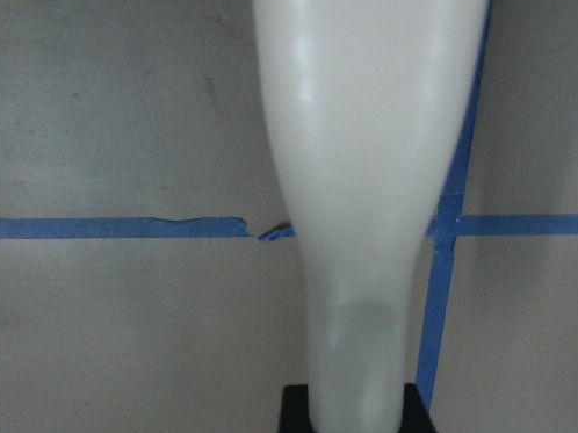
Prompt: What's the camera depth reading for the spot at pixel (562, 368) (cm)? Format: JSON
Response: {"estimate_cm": 26.1}

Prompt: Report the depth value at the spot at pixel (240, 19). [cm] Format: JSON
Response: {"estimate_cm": 18.4}

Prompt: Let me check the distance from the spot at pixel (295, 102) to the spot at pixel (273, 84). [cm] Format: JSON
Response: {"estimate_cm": 0.6}

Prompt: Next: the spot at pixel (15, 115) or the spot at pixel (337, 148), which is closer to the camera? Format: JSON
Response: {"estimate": "spot at pixel (337, 148)"}

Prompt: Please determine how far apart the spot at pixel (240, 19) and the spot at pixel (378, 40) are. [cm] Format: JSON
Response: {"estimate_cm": 10.2}

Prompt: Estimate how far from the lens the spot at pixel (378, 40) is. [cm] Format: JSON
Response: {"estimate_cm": 9.4}

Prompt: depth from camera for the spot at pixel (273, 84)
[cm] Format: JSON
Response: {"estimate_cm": 10.5}

